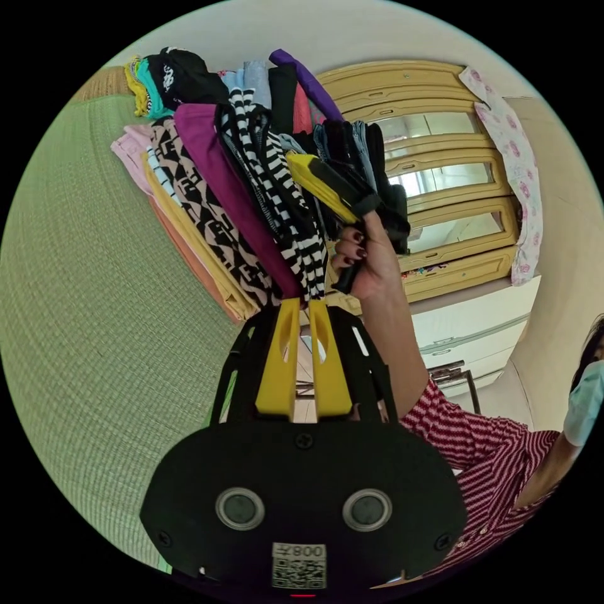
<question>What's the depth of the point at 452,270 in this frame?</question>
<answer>That's 1.141m.</answer>
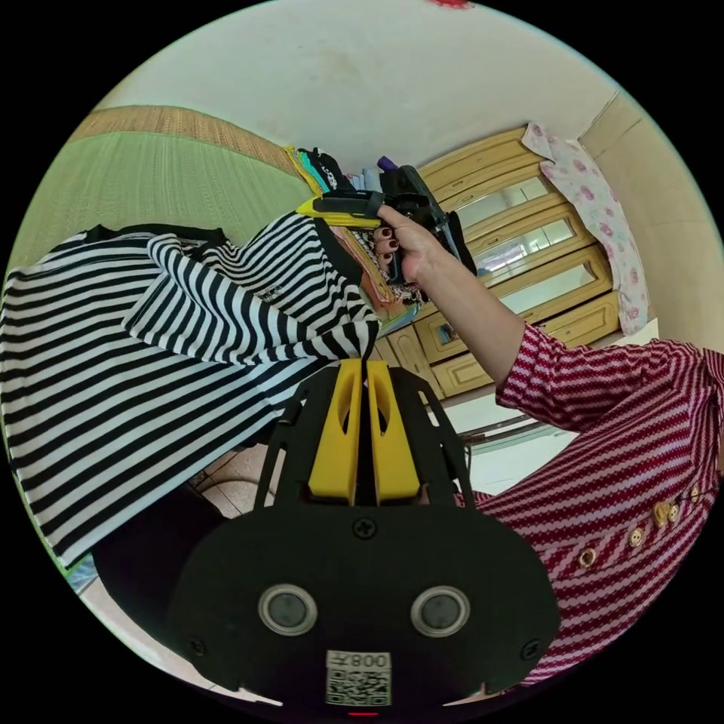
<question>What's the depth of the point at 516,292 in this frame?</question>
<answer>That's 1.407m.</answer>
